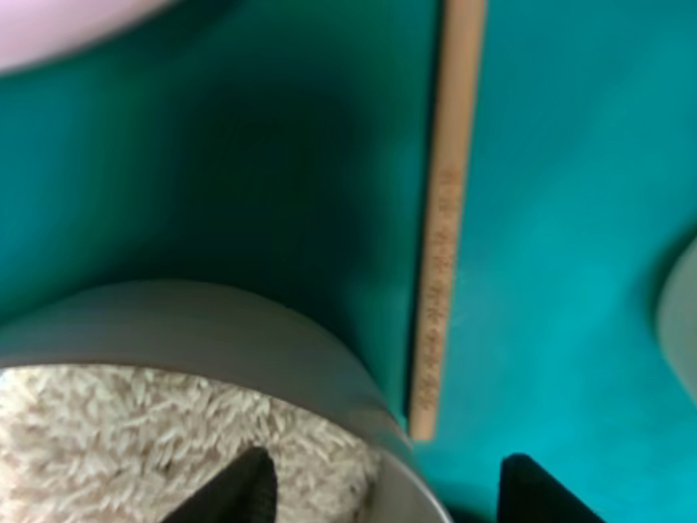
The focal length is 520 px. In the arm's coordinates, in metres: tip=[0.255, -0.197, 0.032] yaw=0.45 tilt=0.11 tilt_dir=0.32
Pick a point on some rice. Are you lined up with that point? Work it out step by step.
Rice: at (104, 438)
Spot straight below the gripper: (373, 389)
Offset right in the picture ≈ -0.063 m
Offset up in the picture ≈ -0.013 m
Picture right, in the arm's axes = (cos(yaw), sin(yaw)) = (cos(0.45), sin(0.45)) = (0.900, 0.435)
Picture up, in the arm's axes = (-sin(yaw), cos(yaw)) = (-0.435, 0.900)
Move = offset right × picture right + offset up × picture up = -0.063 × (0.900, 0.435) + (-0.013) × (-0.435, 0.900) = (-0.051, -0.039) m
New position = tip + move = (0.255, -0.197) + (-0.051, -0.039) = (0.204, -0.236) m
Length of the move = √((-0.051)² + (-0.039)²) = 0.064 m
Lined up (within 0.02 m)? 0.064 ≥ 0.02, so no
